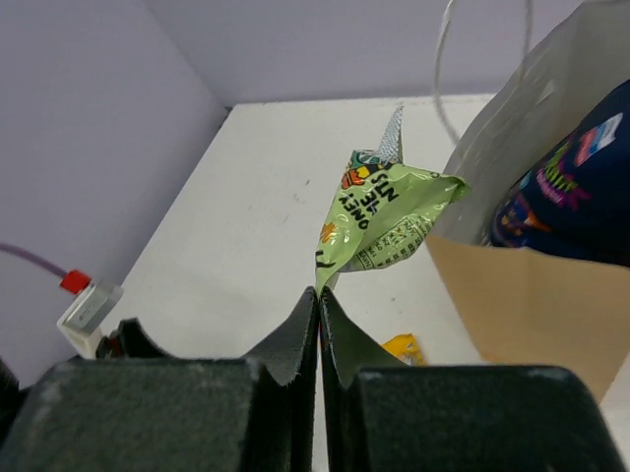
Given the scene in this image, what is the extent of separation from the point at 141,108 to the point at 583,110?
2.519 feet

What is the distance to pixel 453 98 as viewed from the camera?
0.65 metres

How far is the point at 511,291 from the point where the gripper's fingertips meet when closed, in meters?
0.15

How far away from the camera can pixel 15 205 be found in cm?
62.4

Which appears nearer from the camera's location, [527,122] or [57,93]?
[527,122]

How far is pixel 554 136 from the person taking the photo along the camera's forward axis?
333 mm

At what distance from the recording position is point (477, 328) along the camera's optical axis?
1.102 ft

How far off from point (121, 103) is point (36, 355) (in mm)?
490

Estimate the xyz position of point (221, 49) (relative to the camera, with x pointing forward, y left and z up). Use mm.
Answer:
(794, 208, 398)

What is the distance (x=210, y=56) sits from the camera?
82.4cm

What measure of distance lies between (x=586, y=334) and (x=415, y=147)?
43.8 centimetres

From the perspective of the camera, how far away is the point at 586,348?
0.26 meters

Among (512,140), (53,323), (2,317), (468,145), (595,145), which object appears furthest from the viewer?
(53,323)

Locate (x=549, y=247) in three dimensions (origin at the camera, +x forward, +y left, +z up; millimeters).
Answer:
(237, -140, -3)

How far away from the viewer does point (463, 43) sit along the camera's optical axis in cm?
58.9

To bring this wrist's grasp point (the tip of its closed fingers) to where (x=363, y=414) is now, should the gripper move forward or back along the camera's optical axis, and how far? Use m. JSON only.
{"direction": "back", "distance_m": 0.114}

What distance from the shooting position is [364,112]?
0.72 metres

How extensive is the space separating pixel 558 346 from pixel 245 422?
1.008 ft

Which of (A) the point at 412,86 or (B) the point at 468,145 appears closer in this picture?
(B) the point at 468,145

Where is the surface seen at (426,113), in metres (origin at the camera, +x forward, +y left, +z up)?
(0.651, -0.175, 0.217)

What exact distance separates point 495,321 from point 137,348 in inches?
13.28

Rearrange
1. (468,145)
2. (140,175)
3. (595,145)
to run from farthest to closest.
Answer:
(140,175) > (468,145) > (595,145)

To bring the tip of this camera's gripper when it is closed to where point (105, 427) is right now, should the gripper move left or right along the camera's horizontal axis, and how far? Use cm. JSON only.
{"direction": "left", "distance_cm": 1.6}

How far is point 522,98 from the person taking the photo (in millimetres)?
297

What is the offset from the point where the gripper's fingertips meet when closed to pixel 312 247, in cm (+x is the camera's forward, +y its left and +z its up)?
(45.3, 1.5, 1.0)

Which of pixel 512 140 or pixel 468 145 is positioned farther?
pixel 512 140

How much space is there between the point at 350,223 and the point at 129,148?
0.77m
